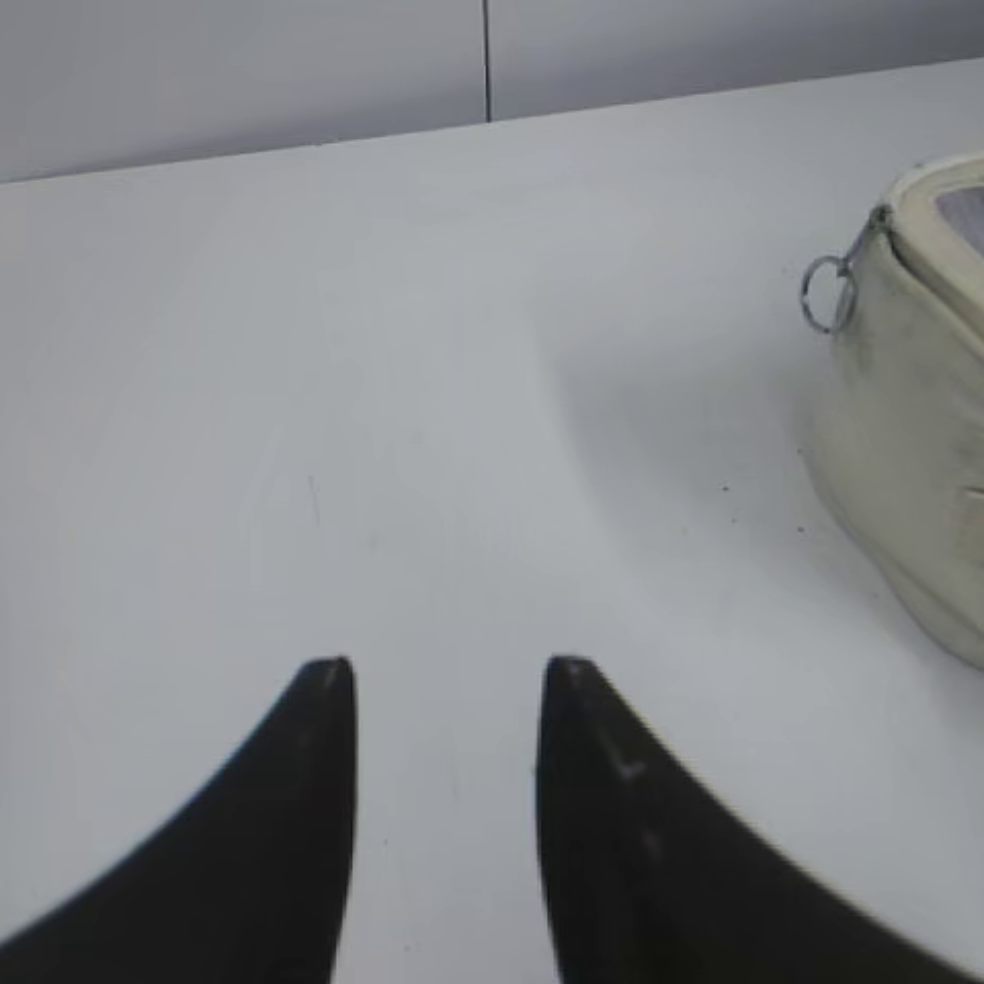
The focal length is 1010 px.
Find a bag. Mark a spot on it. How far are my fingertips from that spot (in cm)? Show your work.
Where the fingertips would meet: pixel (443, 755), depth ≈ 12.0 cm
Bag: pixel (941, 456), depth ≈ 34.4 cm
Ahead = object depth - fingertip depth = 34.4 - 12.0 = 22.4 cm
Right of the fingertips ≈ 17.4 cm
Down from the fingertips ≈ -3.6 cm
Straight-line distance = √(ahead² + right² + down²) = √(22.4² + 17.4² + (-3.6)²) = 28.6 cm
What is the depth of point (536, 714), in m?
0.385
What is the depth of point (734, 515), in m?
0.444
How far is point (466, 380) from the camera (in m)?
0.522
